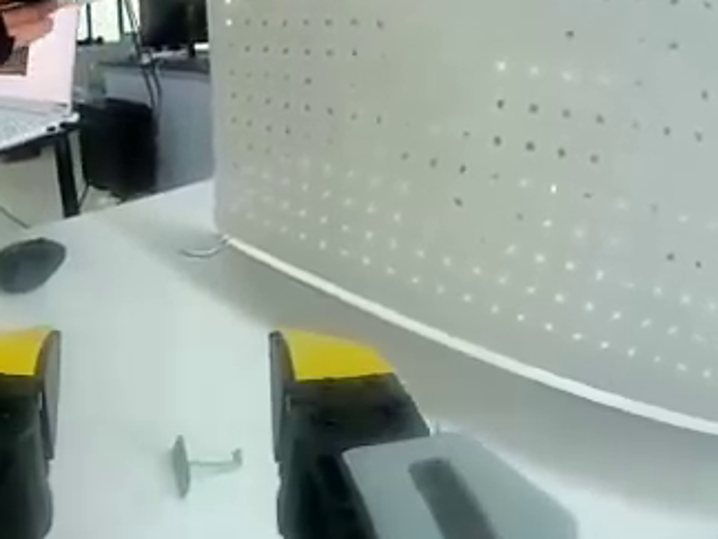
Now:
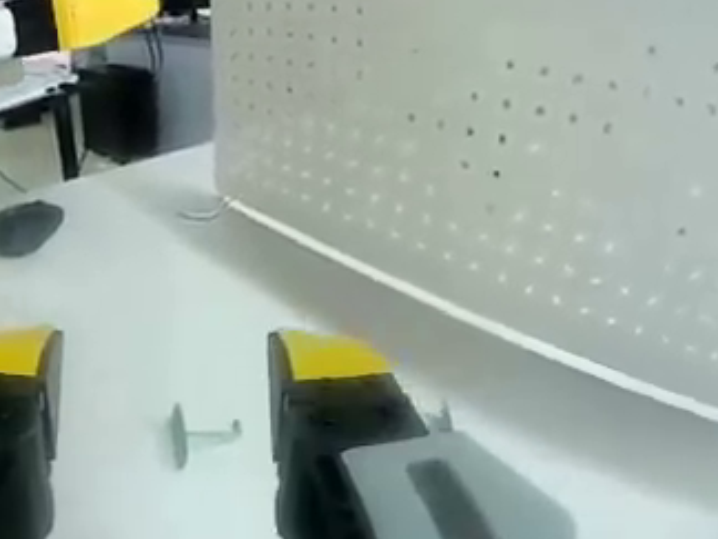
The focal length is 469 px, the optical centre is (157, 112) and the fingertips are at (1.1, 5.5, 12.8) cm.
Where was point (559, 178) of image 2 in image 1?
[551, 210]
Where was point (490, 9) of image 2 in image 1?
[481, 49]
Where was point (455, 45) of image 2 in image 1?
[447, 85]
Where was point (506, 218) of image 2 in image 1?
[499, 250]
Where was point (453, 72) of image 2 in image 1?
[445, 109]
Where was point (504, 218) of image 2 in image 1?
[497, 250]
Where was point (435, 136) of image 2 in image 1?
[428, 173]
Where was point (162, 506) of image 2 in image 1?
[167, 532]
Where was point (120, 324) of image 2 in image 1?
[123, 359]
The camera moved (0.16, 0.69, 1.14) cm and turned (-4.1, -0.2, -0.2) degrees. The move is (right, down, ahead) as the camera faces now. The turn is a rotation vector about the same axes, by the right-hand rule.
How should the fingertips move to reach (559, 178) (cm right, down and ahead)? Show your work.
In image 1: (551, 210)
Lens distortion: too large to triangulate
Estimated depth: about 21.9 cm
Right of the camera: about 26.1 cm
Down from the camera: about 4.3 cm
Offset = (right, down, depth) - fingertips = (26.1, 4.3, 21.9) - (1.1, 5.5, 12.8) = (25.0, -1.2, 9.1) cm
If I closed now, would that point be between the fingertips? no
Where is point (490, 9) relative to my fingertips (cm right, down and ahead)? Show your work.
In image 1: (481, 49)
Lens distortion: too large to triangulate
Estimated depth: about 24.7 cm
Right of the camera: about 21.9 cm
Down from the camera: about -6.7 cm
Offset = (right, down, depth) - fingertips = (21.9, -6.7, 24.7) - (1.1, 5.5, 12.8) = (20.8, -12.2, 11.9) cm
If I closed now, would that point be between the fingertips? no
